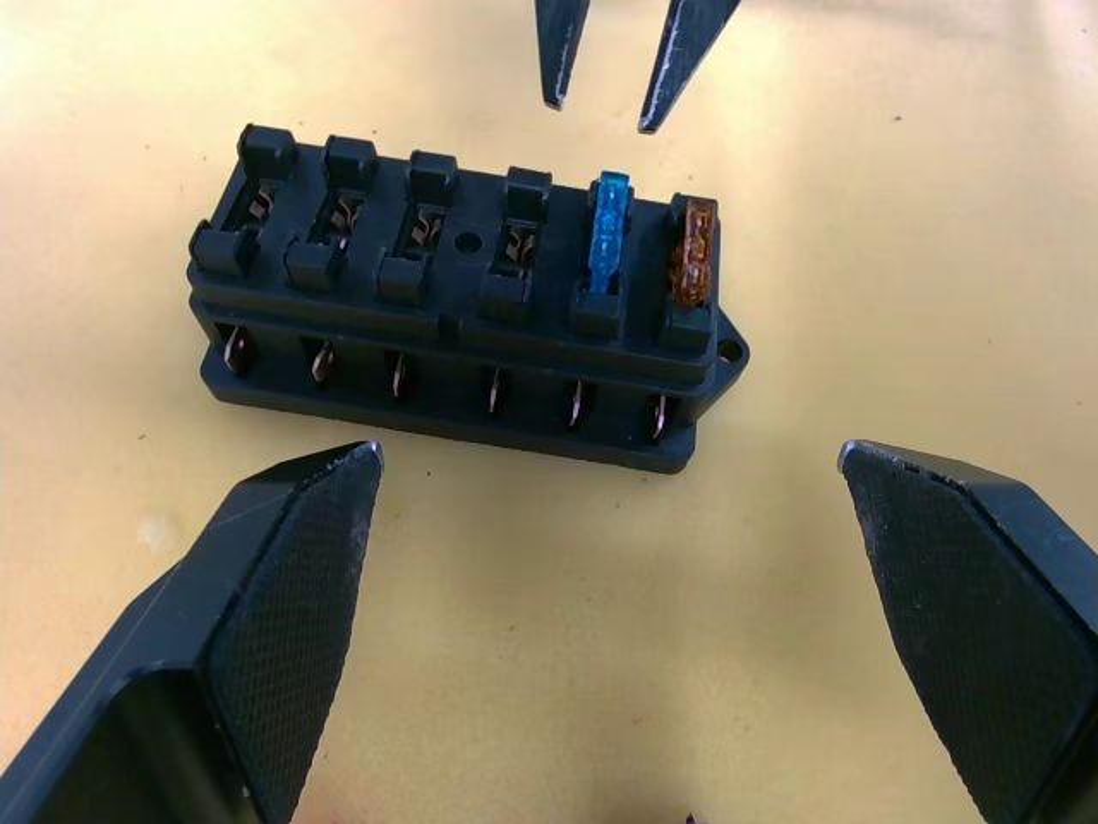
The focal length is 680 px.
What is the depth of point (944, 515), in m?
0.076
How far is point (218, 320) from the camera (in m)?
0.116
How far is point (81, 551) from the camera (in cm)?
11.6
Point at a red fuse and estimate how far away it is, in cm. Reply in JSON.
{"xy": [692, 275], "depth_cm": 11.0}
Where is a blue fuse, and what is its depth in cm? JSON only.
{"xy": [608, 227], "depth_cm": 11.4}
